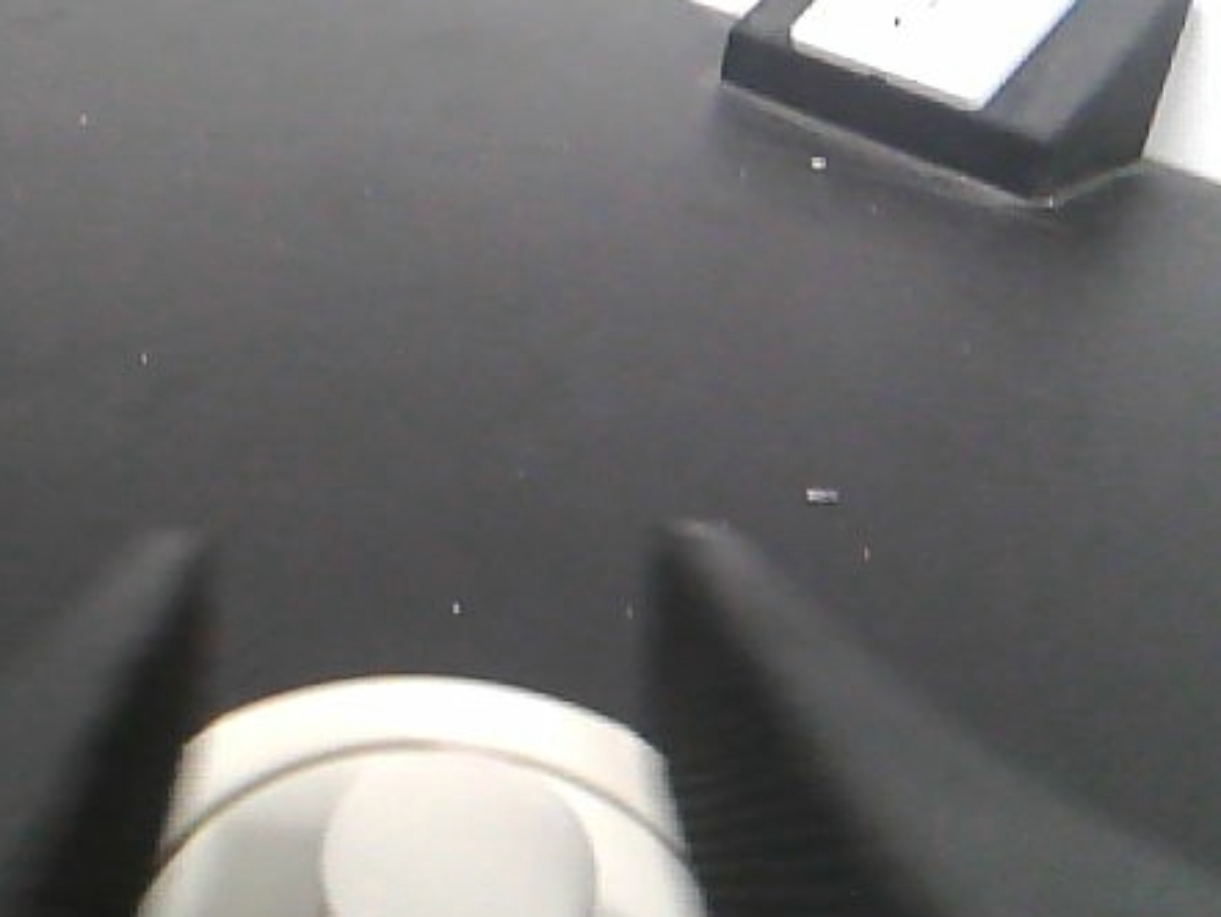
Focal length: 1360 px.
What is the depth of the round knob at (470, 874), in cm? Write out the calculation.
Actual span: about 2.2 cm
Opposite edges: (321, 874), (595, 874)
Span in the image = 595 - 321 = 274 px
Depth = focal length * actual span / span in the image = 1360 * 2.2 / 274 = 10.9 cm
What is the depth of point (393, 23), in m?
0.633
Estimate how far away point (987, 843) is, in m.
0.073
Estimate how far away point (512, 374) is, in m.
0.371
